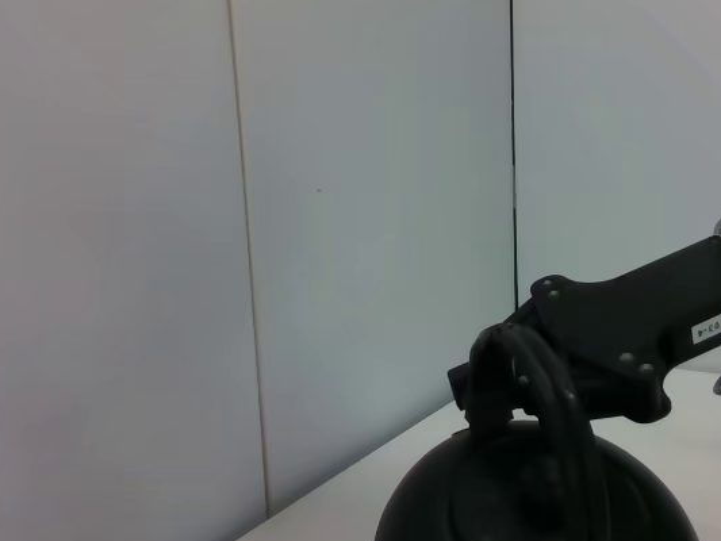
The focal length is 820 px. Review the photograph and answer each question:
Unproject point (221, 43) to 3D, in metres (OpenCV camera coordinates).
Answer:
(-0.083, -0.136, 0.495)

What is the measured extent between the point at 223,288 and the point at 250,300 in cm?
2.6

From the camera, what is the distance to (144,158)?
0.457m

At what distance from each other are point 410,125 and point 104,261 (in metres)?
0.310

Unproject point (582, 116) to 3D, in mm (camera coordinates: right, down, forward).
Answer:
(211, -146, 782)

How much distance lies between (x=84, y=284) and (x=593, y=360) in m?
0.259

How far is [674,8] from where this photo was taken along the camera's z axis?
2.353 ft

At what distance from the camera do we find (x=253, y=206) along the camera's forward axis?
53.0 centimetres

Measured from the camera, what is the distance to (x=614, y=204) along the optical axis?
0.785 meters

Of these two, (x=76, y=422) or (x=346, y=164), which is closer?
(x=76, y=422)

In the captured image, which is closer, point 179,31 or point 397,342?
point 179,31

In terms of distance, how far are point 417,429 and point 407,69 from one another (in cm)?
29.5

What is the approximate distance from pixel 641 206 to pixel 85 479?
1.807 ft

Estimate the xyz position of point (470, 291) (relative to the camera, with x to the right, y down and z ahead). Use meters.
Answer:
(0.104, 0.020, 0.778)

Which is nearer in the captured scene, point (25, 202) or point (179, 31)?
point (25, 202)

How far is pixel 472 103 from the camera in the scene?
75.1cm

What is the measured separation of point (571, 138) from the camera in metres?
0.793

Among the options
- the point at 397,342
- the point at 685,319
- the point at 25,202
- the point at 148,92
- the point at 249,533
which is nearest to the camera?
the point at 685,319

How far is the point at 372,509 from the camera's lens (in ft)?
1.807

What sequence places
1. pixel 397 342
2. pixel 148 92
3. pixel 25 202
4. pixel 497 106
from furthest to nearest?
1. pixel 497 106
2. pixel 397 342
3. pixel 148 92
4. pixel 25 202

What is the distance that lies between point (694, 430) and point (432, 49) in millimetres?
370

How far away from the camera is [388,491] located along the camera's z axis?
0.575 m

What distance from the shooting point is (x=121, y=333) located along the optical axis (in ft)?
1.492
